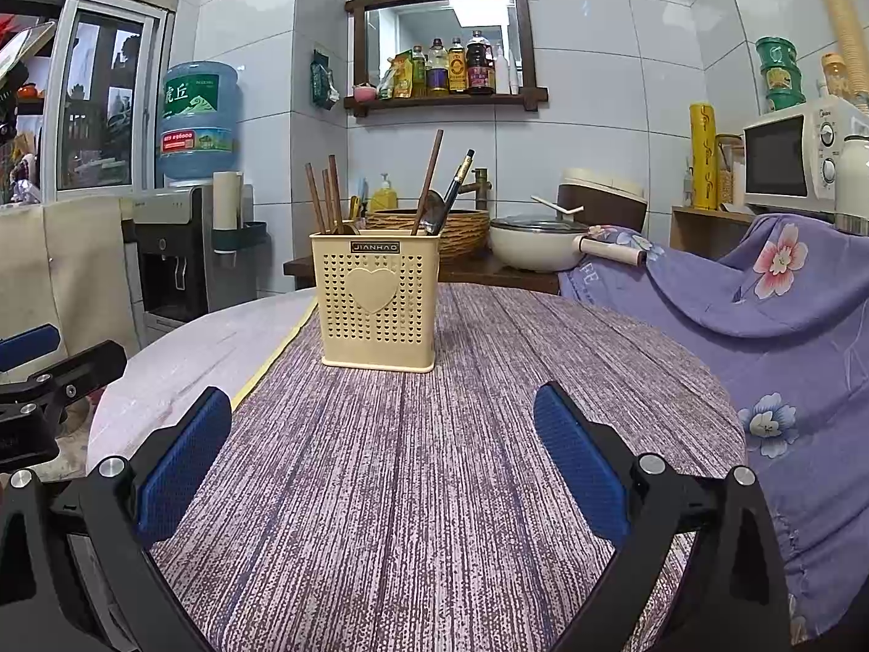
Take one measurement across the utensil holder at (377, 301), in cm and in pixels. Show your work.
Physical span ≈ 13.2 cm
Opposite edges: (318, 295), (435, 302)
Span in pixels = √((435 - 318)² + (302 - 295)²) = 117 px
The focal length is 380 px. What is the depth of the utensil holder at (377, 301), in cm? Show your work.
Distance from the camera = focal length · physical span / span in pixels = 380 · 13.2 / 117 = 42.9 cm
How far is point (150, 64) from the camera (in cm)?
104.2
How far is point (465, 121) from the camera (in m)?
1.302
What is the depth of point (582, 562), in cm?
15.0
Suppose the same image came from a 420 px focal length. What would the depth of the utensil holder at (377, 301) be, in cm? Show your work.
Distance from the camera = focal length · physical span / span in pixels = 420 · 13.2 / 117 = 47.4 cm
